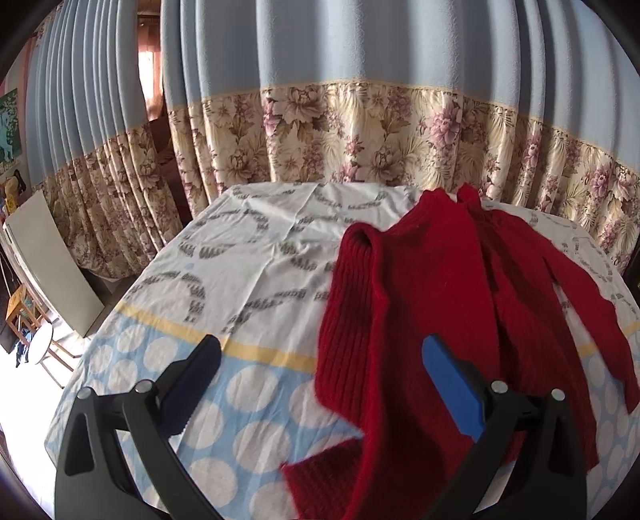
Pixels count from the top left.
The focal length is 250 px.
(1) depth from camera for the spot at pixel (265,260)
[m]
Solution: Approx. 0.344 metres.
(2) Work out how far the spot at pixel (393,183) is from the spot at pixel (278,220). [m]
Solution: Approx. 0.459 metres.
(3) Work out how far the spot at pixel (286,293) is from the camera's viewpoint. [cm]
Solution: Approx. 29.3 centimetres.
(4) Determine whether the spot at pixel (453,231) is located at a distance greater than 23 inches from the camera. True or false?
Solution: False.
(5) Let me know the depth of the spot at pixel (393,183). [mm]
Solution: Approx. 731 millimetres.
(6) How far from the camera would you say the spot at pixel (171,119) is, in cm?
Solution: Approx. 61.5 centimetres.
